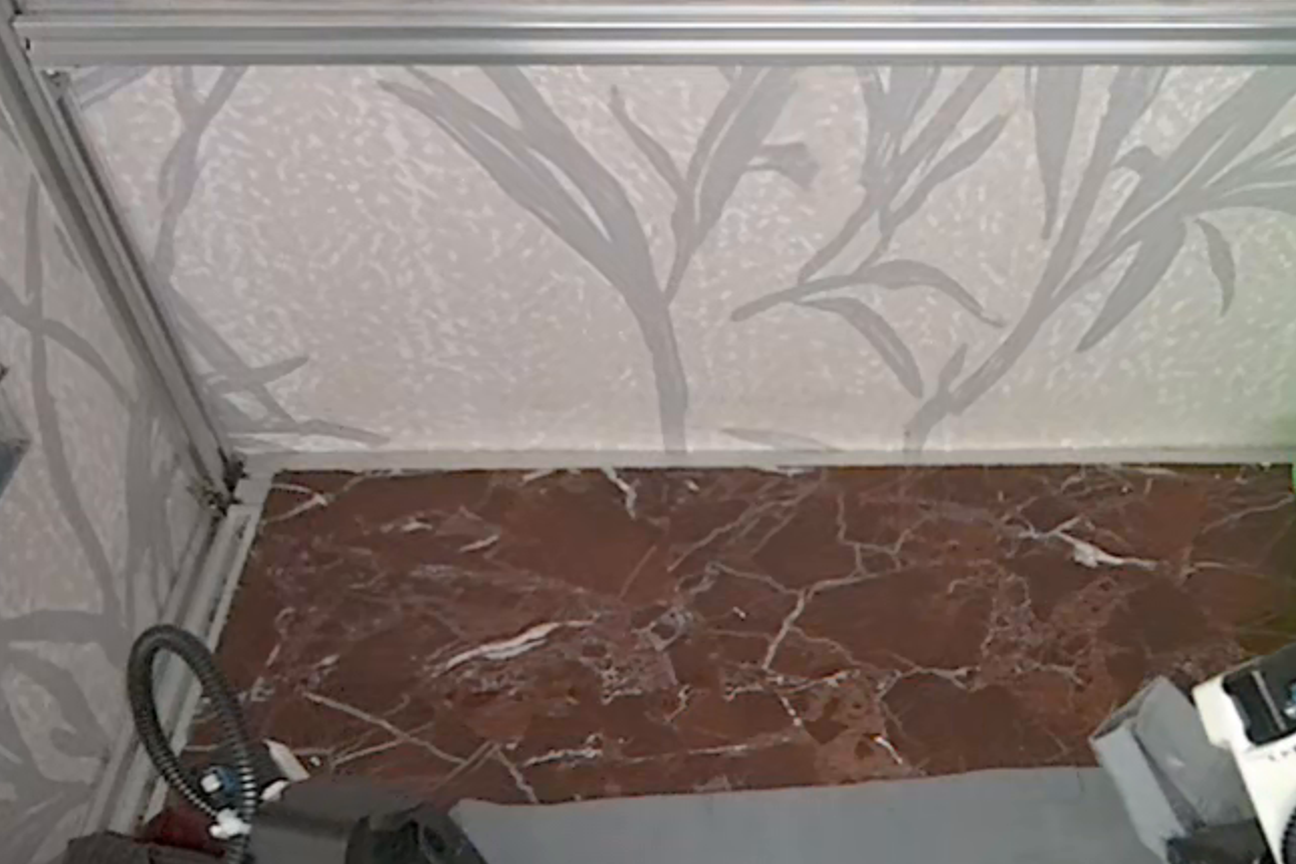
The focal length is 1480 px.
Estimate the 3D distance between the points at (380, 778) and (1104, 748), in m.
0.597
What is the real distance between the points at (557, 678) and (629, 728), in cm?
7.5
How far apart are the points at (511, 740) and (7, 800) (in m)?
0.333
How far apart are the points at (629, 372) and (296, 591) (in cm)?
31.9
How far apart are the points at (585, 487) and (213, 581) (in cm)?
30.9
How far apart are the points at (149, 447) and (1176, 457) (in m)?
0.851
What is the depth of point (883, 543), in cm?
119.6
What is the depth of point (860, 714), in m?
1.091
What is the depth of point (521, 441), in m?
1.281
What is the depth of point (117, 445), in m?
1.152
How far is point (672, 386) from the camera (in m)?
1.236
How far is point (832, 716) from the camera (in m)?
1.093
